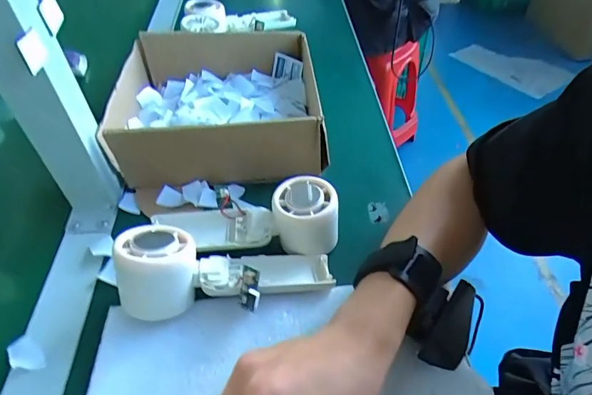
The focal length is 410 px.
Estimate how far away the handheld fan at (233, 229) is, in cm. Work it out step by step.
Edges: (150, 218), (339, 218)
Actual size ≈ 16.8 cm
Apparent size = 339 - 150 = 189 px
Distance from the camera = focal length * actual size / apparent size = 410 * 16.8 / 189 = 36.4 cm
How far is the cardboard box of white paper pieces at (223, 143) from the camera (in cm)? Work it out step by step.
Edges: (98, 129), (326, 129)
Actual size ≈ 25.8 cm
Apparent size = 326 - 98 = 228 px
Distance from the camera = focal length * actual size / apparent size = 410 * 25.8 / 228 = 46.4 cm
